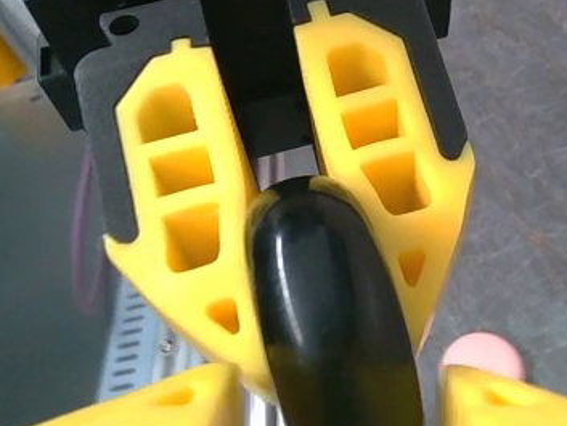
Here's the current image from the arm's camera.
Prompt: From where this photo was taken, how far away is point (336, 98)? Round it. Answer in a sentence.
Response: It's about 11 centimeters away.

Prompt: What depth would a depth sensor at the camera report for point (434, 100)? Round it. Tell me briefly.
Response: 11 centimeters.

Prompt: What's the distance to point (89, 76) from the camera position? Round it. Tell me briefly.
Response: About 12 centimeters from the camera.

